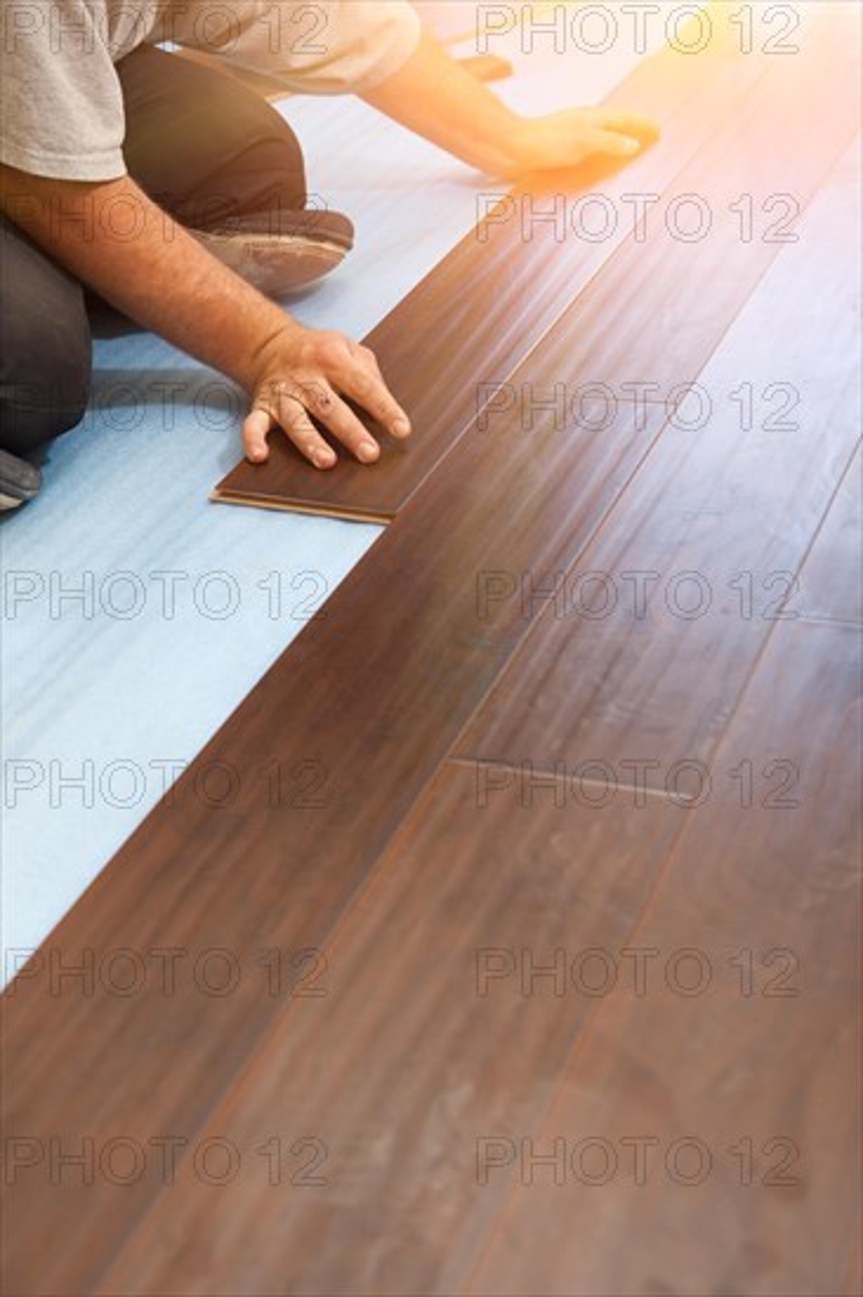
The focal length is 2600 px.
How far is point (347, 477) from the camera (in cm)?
258.5
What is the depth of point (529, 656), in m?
2.32
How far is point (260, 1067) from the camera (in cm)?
199.7
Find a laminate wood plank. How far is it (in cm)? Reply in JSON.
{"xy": [498, 298], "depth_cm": 290.8}
